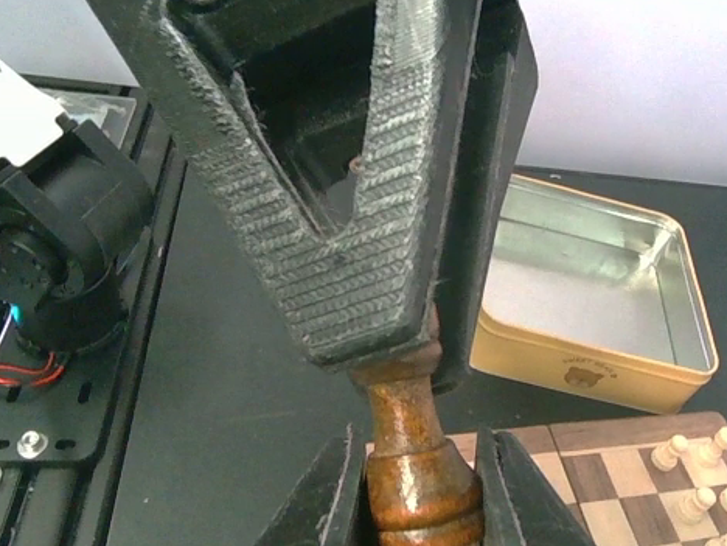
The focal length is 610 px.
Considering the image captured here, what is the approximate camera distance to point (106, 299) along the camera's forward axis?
15.53 inches

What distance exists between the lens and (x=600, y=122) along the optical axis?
0.699m

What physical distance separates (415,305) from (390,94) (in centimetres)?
2.7

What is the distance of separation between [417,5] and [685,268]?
506 mm

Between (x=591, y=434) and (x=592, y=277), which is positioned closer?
(x=591, y=434)

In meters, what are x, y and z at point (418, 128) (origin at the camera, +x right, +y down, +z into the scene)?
(0.007, -0.018, 0.074)

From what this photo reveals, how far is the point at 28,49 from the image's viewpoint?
0.601 metres

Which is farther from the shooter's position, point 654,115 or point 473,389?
point 654,115

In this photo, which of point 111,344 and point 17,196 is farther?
point 111,344

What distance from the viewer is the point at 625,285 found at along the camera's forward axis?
553 millimetres

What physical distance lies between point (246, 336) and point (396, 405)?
0.384m

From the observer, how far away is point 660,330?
514 millimetres

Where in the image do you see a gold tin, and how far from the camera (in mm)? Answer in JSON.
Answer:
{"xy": [595, 302], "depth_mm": 532}

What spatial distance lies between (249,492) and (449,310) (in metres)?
0.315

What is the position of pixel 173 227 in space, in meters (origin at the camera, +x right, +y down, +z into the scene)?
(-0.158, -0.038, 0.517)

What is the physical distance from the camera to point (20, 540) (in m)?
0.339

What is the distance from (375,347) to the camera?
7.2 cm

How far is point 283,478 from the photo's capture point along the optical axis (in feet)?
1.254
